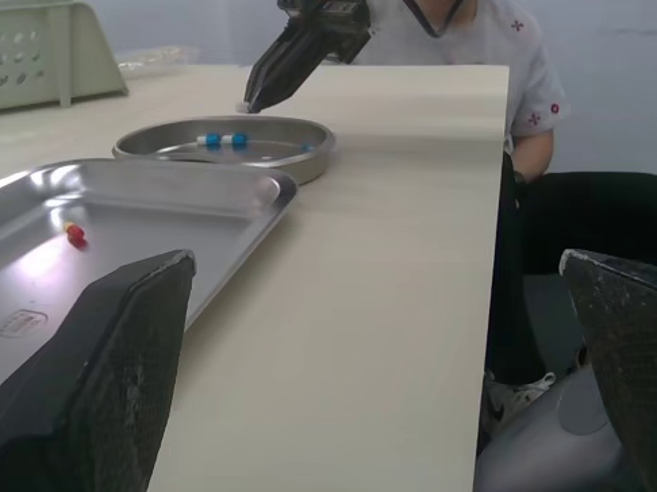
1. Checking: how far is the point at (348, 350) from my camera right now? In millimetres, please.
about 218 millimetres
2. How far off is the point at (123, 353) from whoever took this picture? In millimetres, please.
about 70 millimetres
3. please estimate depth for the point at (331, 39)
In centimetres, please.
about 38.8 centimetres
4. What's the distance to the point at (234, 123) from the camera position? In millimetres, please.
about 450 millimetres
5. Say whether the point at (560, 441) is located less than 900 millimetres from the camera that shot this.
yes
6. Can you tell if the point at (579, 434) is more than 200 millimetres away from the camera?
yes
